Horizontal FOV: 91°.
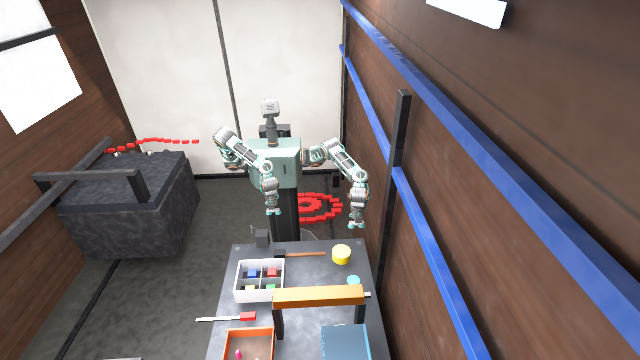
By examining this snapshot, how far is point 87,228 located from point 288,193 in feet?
5.24

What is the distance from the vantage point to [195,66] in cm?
303.2

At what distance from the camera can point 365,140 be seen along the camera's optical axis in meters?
1.97

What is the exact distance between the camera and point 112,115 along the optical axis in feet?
9.94

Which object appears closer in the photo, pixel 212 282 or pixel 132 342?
pixel 132 342

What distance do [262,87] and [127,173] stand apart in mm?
1556

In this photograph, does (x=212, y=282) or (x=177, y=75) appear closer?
(x=212, y=282)

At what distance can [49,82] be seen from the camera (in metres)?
2.30

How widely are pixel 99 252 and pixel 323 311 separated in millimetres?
2138

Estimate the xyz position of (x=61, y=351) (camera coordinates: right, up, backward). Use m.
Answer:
(-1.734, -1.151, -2.103)

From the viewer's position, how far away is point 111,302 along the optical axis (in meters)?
2.43

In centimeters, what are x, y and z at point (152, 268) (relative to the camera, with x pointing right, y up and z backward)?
(-143.5, -75.8, -268.6)

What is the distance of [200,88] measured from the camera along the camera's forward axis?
124.33 inches

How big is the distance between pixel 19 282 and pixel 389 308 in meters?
2.31

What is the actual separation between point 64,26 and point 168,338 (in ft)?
8.27

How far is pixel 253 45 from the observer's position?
9.673 ft

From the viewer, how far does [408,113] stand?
3.316 feet

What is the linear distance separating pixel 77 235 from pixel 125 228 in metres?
0.39

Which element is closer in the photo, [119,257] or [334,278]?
[334,278]

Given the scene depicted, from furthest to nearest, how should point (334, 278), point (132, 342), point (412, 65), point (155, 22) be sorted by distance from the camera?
point (155, 22), point (132, 342), point (334, 278), point (412, 65)

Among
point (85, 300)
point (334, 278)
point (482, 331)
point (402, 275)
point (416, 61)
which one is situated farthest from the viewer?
point (85, 300)

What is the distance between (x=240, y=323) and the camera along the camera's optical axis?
1.41 meters

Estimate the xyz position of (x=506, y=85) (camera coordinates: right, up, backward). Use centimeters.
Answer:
(33.5, 17.0, -56.2)
